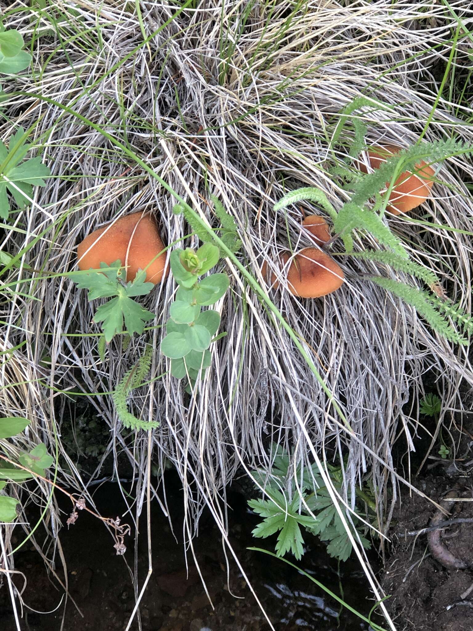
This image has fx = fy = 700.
The camera depth at the green plant sprout at 197,296 is 16.1 inches.
The camera sees the spot at 117,185 at a depth of 18.7 inches.
Going straight from the round green leaf at 181,270 to the feathery yarrow leaf at 420,307 covers 5.5 inches.
